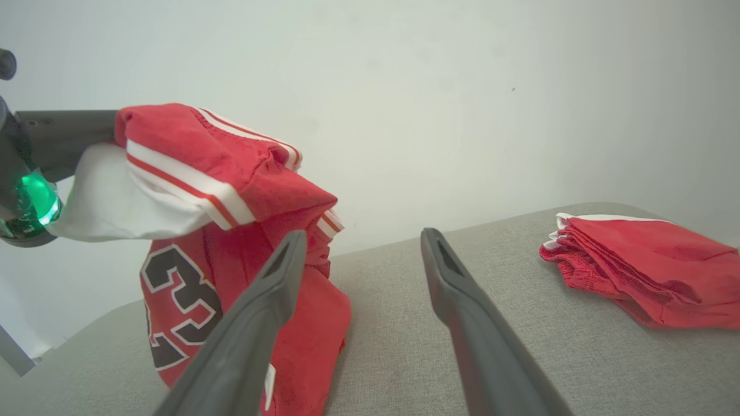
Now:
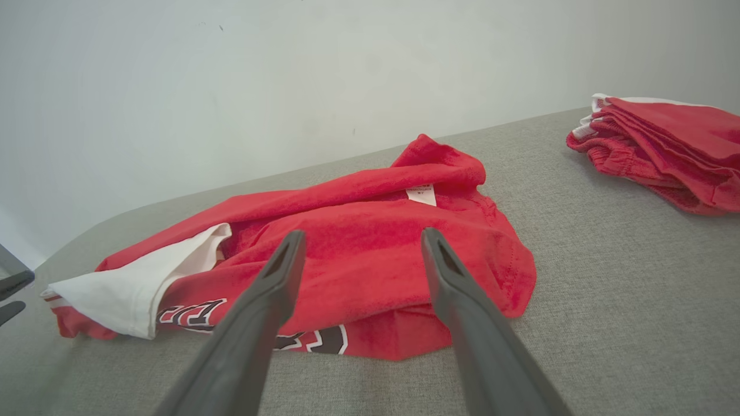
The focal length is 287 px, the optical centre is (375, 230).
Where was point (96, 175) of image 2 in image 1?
[114, 263]
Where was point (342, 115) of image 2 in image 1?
[346, 212]
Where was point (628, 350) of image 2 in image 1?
out of view
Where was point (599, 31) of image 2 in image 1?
[563, 141]
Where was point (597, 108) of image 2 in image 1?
[561, 225]
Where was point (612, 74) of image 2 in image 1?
[580, 174]
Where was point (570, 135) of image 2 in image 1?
[542, 247]
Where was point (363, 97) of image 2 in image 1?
[364, 198]
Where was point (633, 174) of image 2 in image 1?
[595, 290]
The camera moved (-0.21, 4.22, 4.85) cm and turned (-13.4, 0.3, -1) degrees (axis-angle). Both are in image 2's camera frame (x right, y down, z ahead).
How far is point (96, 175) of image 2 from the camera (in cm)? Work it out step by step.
In image 1: (114, 263)
Lens distortion: too large to triangulate
Depth ~ 71.7 cm
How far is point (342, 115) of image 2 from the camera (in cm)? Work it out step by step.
In image 1: (346, 212)
Lens distortion: small
With the camera's turn undone = (346, 212) rotated by (13.4, -0.3, 1) degrees = (344, 142)
Shift in y = 142 - 115 = 27 px
Pixels from centre = 142 - 230 = -88 px
Depth = (focal length * move down - pixels from centre * move ahead) / shift = (287 * 4.22 - (-88) * 4.85) / 27 = (1211.14 - (-426.8)) / 27 = 1637.94 / 27 = 60.7 cm
